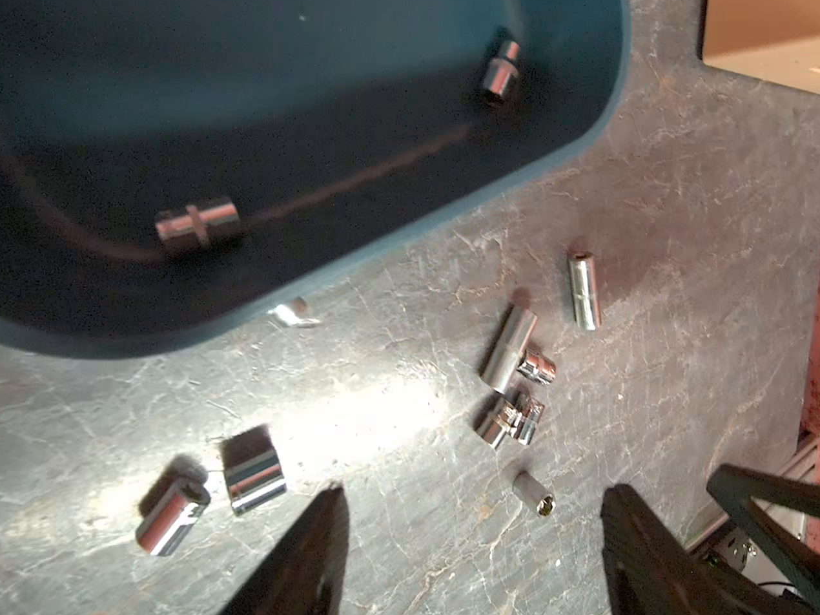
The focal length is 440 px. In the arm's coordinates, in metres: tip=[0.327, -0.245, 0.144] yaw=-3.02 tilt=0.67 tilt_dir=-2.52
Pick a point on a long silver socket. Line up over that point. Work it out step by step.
Long silver socket: pixel (580, 262)
Where the gripper would land: (312, 337)
Error right in the image ~ 0.166 m
Error up in the image ~ 0.018 m
Image right, in the arm's axes = (cos(yaw), sin(yaw)) = (cos(-3.02), sin(-3.02)) = (-0.993, -0.121)
Image up, in the arm's axes = (-sin(yaw), cos(yaw)) = (0.121, -0.993)
Move = error right * image right + error up * image up = 0.166 * (-0.993, -0.121) + 0.018 * (0.121, -0.993) = (-0.163, -0.038) m
New position = tip + move = (0.327, -0.245) + (-0.163, -0.038) = (0.164, -0.283) m
Distance to move = sqrt((-0.163)**2 + (-0.038)**2) = 0.167 m
Lined up before moving (within 0.02 m)? 0.167 >= 0.02, so no
